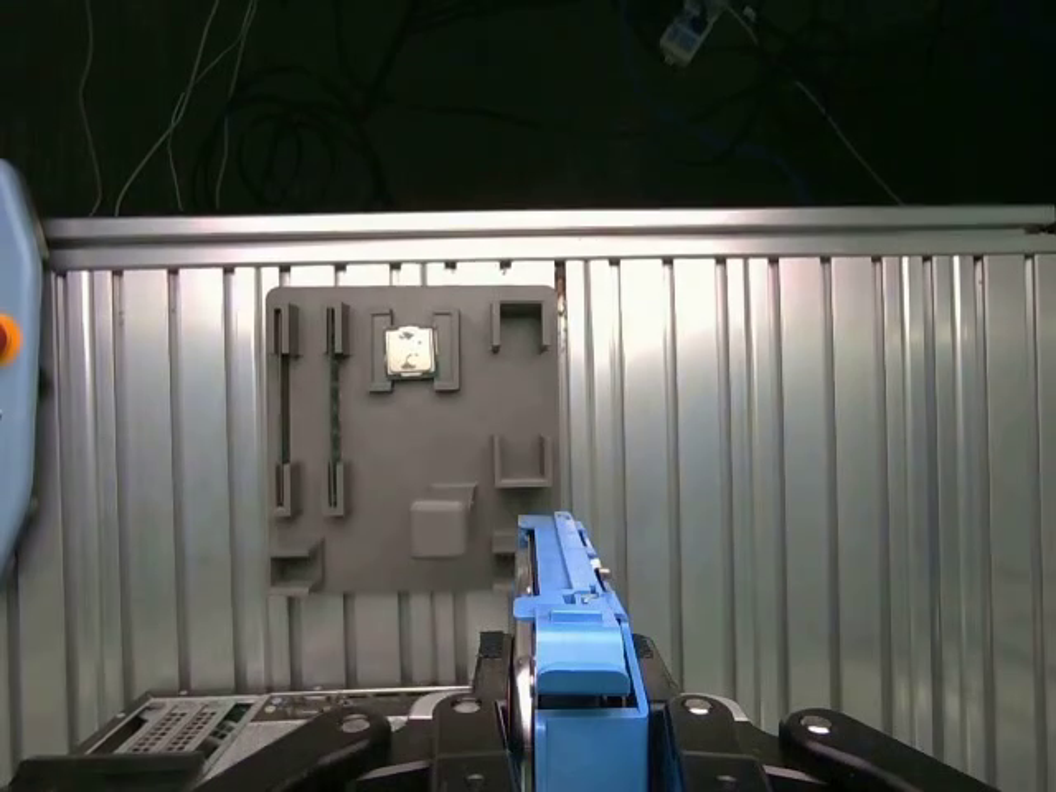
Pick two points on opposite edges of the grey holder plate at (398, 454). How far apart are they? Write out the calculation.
Physical size ≈ 21.6 cm
Opposite edges: (411, 285), (414, 591)
Apparent size = √((414 - 411)² + (591 - 285)²) = 306 px
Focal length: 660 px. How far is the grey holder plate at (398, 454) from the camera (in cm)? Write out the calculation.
Distance = focal length × physical size / apparent size = 660 × 21.6 / 306 = 46.6 cm
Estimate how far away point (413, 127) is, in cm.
129.4
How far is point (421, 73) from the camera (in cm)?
129.2
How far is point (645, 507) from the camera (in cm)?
47.6
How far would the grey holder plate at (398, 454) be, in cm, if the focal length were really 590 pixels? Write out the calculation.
Distance = focal length × physical size / apparent size = 590 × 21.6 / 306 = 41.6 cm
